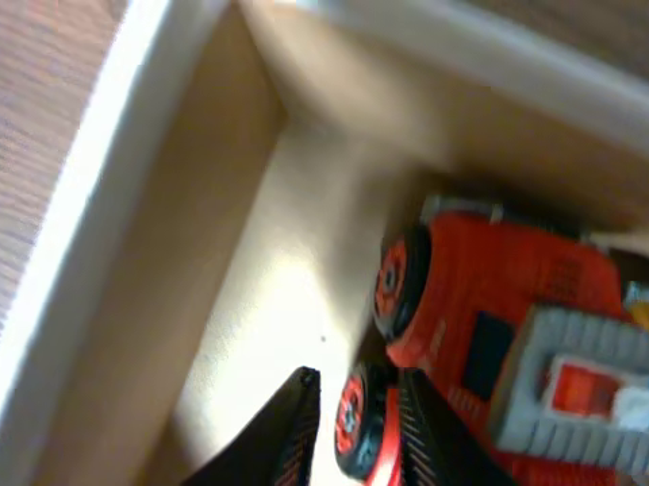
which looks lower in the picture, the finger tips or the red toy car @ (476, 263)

The finger tips

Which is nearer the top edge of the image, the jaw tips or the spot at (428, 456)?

The jaw tips

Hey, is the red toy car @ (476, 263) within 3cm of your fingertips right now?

No

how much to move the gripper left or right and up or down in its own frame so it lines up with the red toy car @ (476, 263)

2.9cm right, then 2.3cm up

